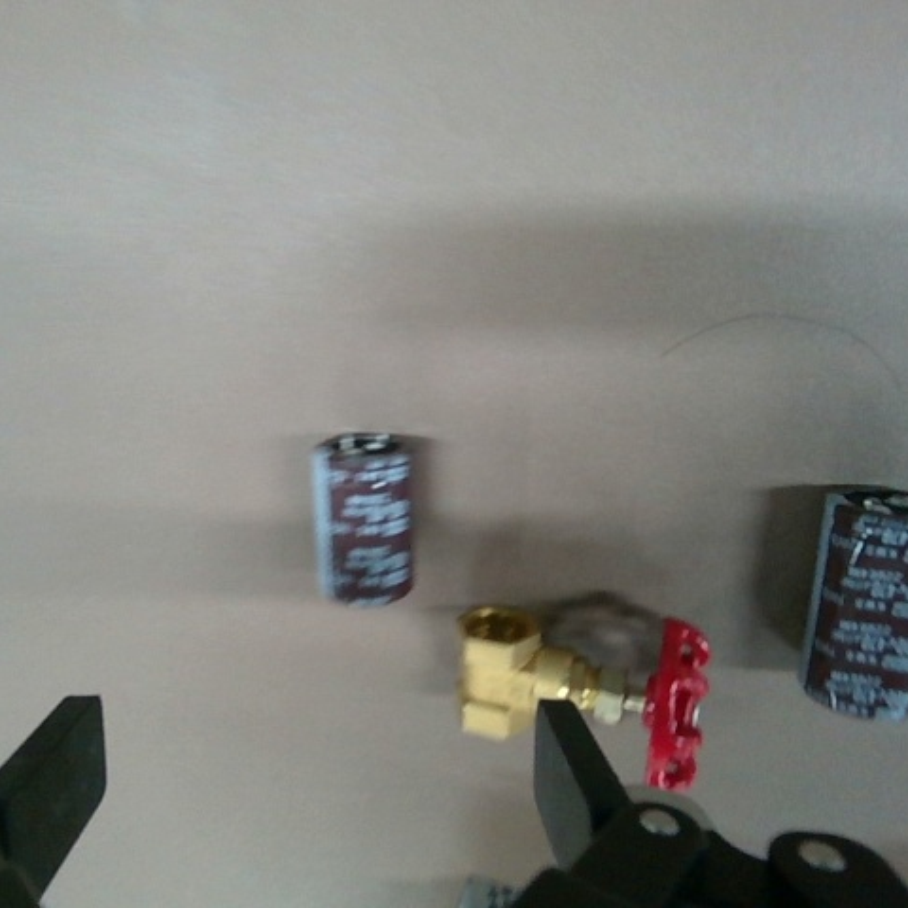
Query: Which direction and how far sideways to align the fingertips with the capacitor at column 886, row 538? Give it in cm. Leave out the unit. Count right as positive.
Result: +15
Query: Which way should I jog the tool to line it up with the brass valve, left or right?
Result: right
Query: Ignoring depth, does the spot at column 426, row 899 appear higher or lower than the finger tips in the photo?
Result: lower
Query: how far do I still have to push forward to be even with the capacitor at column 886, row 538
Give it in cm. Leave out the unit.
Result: 3
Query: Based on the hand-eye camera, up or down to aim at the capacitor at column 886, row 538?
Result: up
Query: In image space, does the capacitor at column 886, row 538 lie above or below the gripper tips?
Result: above
